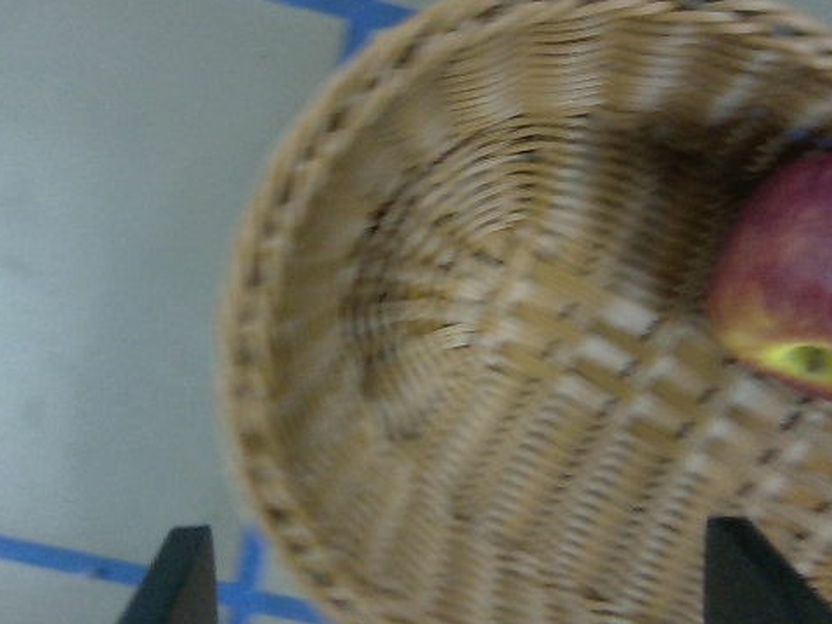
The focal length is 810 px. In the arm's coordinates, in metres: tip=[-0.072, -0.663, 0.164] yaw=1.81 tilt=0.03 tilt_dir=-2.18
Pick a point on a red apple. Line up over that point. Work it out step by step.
Red apple: at (829, 281)
Spot straight below the gripper: (435, 370)
Error right in the image: about 0.121 m
Error up in the image: about 0.039 m
Image right, in the arm's axes = (cos(yaw), sin(yaw)) = (cos(1.81), sin(1.81)) = (-0.237, 0.972)
Image up, in the arm's axes = (-sin(yaw), cos(yaw)) = (-0.972, -0.237)
Move = error right * image right + error up * image up = 0.121 * (-0.237, 0.972) + 0.039 * (-0.972, -0.237) = (-0.067, 0.108) m
New position = tip + move = (-0.072, -0.663) + (-0.067, 0.108) = (-0.139, -0.555) m
Distance to move = sqrt((-0.067)^2 + 0.108^2) = 0.127 m
Lined up to begin with (within 0.02 m)? 0.127 >= 0.02, so no
